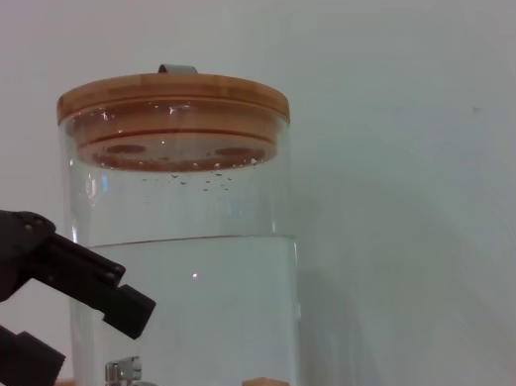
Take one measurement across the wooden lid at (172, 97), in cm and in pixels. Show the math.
Physical size ≈ 13.8 cm
Edges: (59, 99), (284, 96)
Size in pixels = sqrt((284 - 59)^2 + (99 - 96)^2) = 225 px
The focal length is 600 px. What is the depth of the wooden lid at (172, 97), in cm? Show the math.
Distance from the camera = focal length * physical size / size in pixels = 600 * 13.8 / 225 = 36.8 cm
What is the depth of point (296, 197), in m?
0.520
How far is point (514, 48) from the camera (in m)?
0.422
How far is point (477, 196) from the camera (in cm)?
43.5
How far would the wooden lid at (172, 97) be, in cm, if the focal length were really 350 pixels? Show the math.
Distance from the camera = focal length * physical size / size in pixels = 350 * 13.8 / 225 = 21.5 cm
